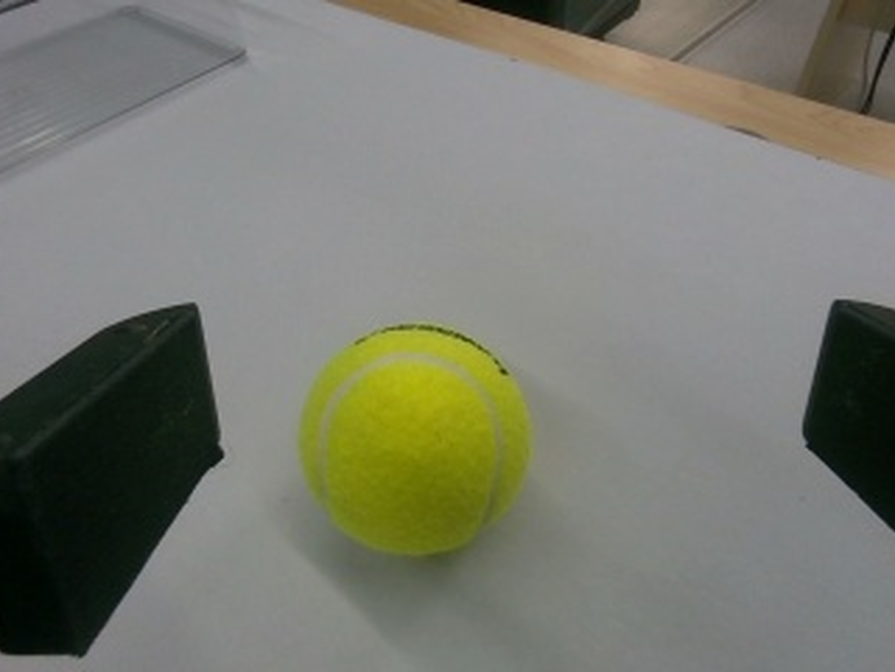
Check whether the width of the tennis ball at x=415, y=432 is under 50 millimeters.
no
